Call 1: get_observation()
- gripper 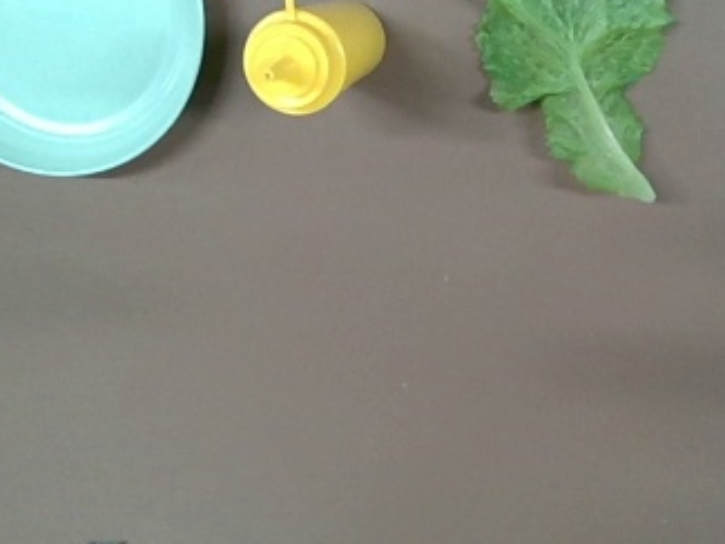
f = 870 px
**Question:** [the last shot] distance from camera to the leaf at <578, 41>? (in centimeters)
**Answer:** approximately 48.3 cm

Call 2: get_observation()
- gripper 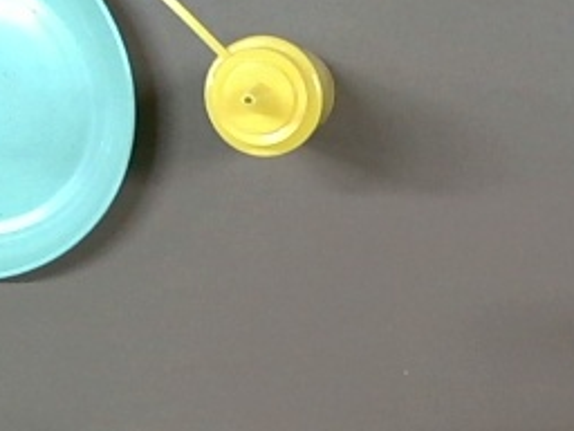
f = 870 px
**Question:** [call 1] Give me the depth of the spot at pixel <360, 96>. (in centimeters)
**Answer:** approximately 53.7 cm

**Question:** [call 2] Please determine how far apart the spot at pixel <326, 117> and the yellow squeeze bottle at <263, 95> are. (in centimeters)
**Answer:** approximately 13.5 cm

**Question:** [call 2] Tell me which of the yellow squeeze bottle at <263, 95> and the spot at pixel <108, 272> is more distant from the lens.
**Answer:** the spot at pixel <108, 272>

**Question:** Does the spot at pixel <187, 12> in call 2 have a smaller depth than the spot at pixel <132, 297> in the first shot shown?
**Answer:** yes

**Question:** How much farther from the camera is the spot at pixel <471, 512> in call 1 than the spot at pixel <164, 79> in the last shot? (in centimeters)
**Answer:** 10.7 cm

